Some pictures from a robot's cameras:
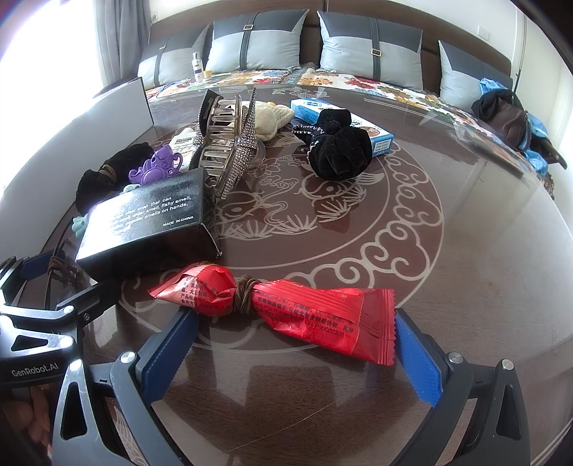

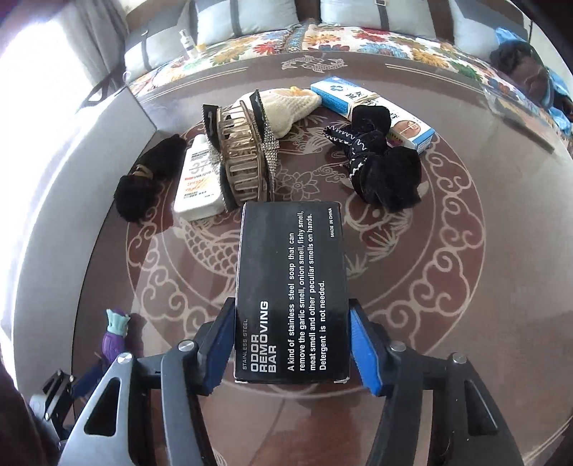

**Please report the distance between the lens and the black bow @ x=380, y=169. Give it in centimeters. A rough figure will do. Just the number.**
12

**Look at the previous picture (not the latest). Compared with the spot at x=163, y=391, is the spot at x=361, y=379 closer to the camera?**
No

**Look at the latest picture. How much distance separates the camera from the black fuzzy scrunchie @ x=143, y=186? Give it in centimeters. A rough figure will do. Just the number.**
18

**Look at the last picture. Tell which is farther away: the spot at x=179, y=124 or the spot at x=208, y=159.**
spot at x=179, y=124

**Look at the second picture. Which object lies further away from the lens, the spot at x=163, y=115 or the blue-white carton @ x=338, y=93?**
spot at x=163, y=115

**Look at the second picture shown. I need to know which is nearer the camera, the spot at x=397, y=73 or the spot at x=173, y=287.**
spot at x=173, y=287

